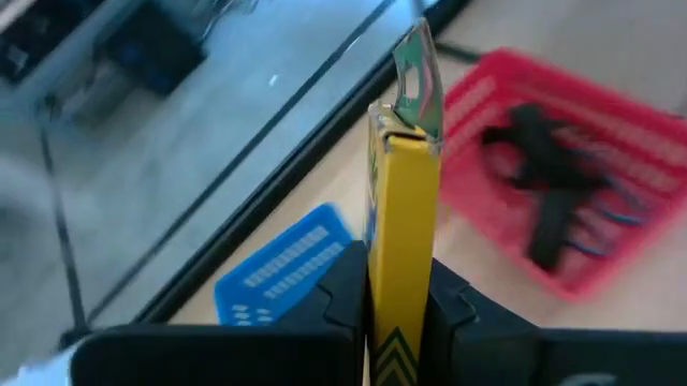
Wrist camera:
| depth to the yellow crayon box @ x=403, y=213 | 6 cm |
| pixel x=390, y=75 depth | 36 cm |
| pixel x=276, y=43 depth (from camera) | 212 cm |
| camera depth of pixel x=365, y=267 | 8 cm |
| camera proximity pixel x=322, y=97 vs pixel x=49, y=138 | pixel x=322, y=97 |
